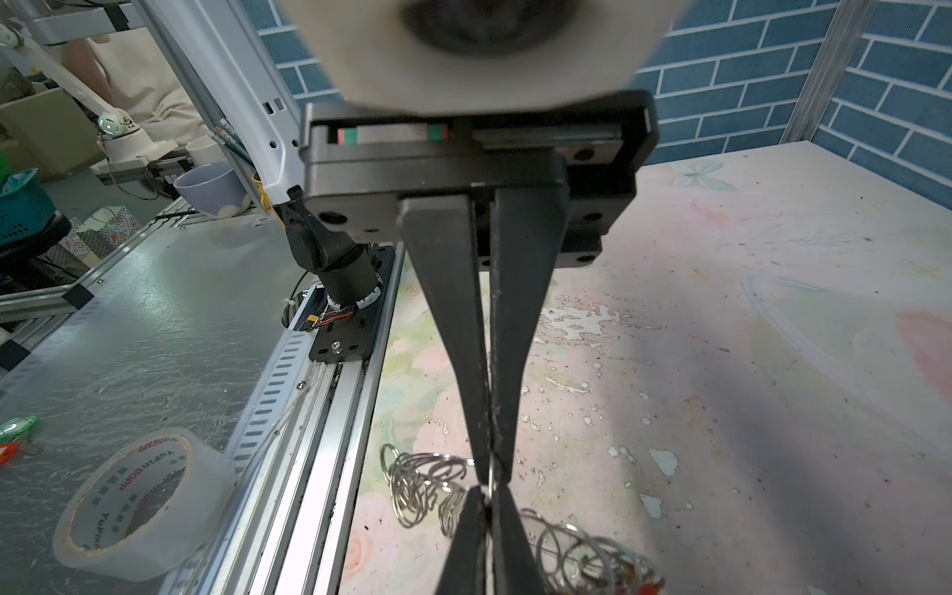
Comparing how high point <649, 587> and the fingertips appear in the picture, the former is lower.
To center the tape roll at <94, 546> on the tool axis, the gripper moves 28.4 cm left and 16.5 cm down.
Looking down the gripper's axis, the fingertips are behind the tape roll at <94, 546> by 8.7 cm.
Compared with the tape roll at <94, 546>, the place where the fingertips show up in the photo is higher.
